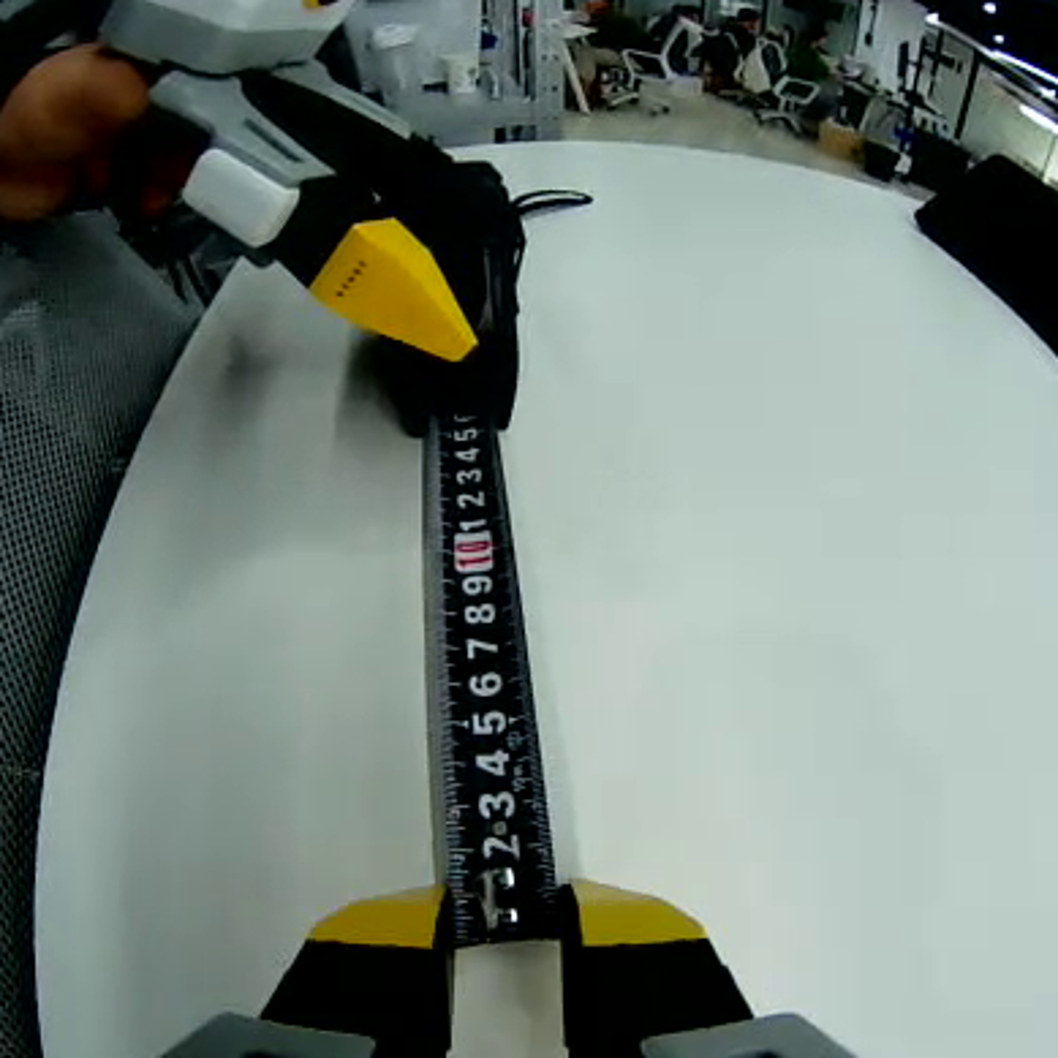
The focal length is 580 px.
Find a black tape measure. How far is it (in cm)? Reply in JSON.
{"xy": [501, 874], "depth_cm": 11.5}
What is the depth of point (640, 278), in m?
0.253
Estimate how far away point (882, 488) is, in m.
0.180
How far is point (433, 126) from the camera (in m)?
0.713
